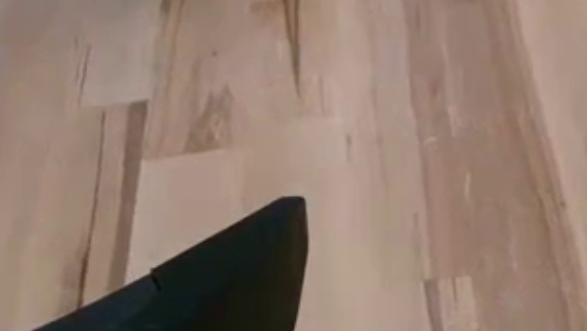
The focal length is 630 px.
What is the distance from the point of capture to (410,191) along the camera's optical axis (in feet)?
0.804

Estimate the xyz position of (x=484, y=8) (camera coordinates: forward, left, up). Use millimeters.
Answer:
(273, -87, 72)

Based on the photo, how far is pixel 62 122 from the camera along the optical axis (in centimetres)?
30.9

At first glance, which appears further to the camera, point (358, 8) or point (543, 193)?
point (358, 8)

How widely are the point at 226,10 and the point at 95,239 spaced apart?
122mm

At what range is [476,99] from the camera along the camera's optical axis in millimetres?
254

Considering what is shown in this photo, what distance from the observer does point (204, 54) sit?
30.5 centimetres

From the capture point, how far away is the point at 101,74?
0.316 m

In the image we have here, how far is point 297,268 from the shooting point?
10.4 centimetres

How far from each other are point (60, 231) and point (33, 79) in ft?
0.283

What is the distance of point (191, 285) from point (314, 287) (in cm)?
16.8

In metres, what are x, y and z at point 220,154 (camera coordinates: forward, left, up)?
(0.277, 0.030, 0.005)

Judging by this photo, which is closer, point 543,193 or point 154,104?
point 543,193

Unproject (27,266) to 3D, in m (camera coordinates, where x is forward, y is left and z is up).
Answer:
(0.279, 0.104, -0.040)

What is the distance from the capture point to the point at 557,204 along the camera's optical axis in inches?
8.88

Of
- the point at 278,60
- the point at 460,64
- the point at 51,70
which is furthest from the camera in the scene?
the point at 51,70

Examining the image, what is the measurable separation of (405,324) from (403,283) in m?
0.015

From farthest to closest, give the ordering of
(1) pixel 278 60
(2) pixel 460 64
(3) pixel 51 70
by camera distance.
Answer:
(3) pixel 51 70, (1) pixel 278 60, (2) pixel 460 64

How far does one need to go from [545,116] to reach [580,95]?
1.8 centimetres

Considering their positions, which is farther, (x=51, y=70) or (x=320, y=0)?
(x=51, y=70)

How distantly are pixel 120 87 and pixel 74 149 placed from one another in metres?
0.034

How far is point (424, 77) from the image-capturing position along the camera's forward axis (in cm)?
26.6

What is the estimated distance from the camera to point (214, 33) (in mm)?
309
